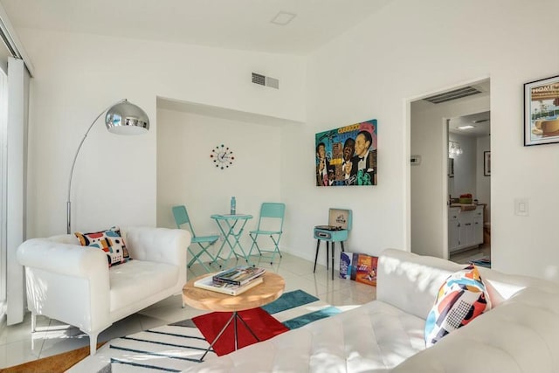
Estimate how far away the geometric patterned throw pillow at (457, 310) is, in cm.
119.2
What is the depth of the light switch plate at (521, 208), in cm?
232.4
